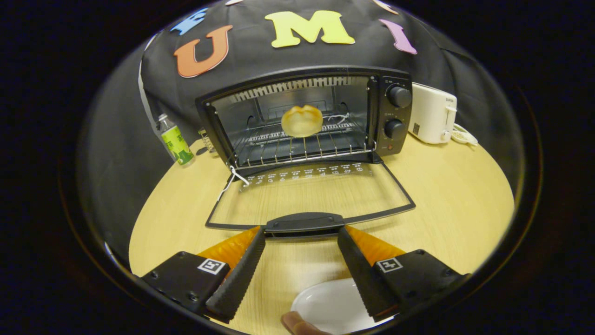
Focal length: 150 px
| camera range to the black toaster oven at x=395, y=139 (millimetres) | 212 |
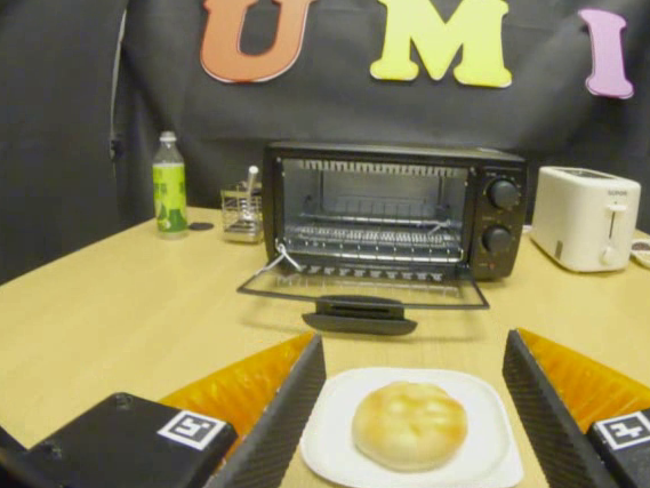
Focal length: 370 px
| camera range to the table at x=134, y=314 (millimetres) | 396 |
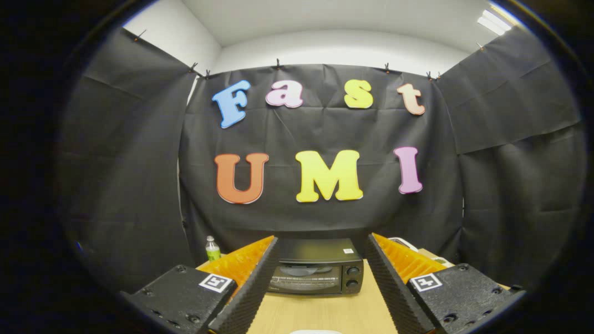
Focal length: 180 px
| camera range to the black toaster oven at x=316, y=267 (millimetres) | 450 |
